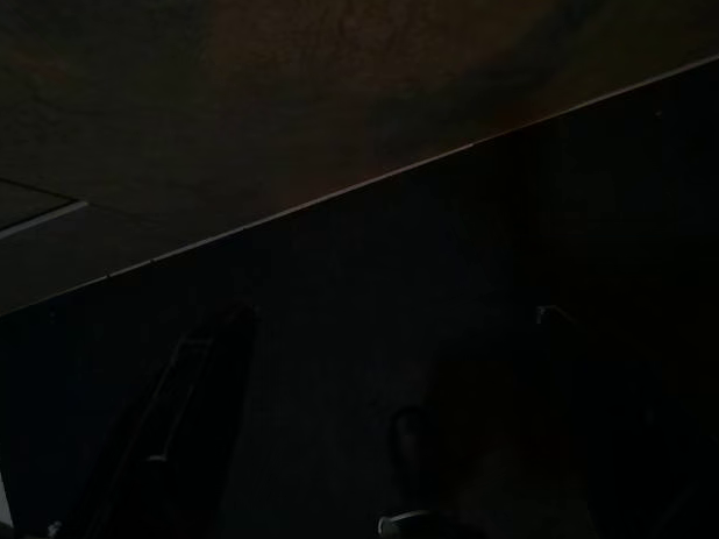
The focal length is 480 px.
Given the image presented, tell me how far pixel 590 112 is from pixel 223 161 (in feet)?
1.697

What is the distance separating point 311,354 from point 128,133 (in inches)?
17.73

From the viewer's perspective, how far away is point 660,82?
643 mm

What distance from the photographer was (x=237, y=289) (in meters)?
0.712

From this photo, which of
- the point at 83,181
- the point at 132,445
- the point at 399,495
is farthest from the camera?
the point at 399,495

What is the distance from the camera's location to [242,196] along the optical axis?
535 mm

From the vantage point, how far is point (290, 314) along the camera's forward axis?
0.705 m

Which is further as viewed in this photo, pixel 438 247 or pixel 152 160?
pixel 438 247

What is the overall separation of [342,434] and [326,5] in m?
0.579

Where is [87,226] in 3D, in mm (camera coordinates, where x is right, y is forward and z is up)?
(-267, 466, 42)

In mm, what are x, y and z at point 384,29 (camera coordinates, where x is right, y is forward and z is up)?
(15, 290, 148)

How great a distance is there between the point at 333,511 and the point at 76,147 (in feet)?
1.919

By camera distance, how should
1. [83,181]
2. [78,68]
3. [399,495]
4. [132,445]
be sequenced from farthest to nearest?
[399,495]
[83,181]
[78,68]
[132,445]

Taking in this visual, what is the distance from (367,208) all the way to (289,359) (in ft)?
0.818

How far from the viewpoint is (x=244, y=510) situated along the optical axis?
70.0 cm

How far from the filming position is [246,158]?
0.427 meters

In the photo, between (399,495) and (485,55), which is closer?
(485,55)

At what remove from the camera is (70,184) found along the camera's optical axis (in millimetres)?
361

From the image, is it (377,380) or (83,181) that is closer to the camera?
(83,181)

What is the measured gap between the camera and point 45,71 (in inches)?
9.04

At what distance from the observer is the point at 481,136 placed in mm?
624

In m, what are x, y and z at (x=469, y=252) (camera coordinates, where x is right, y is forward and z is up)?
(0.156, 0.674, 0.025)

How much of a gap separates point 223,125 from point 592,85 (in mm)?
434
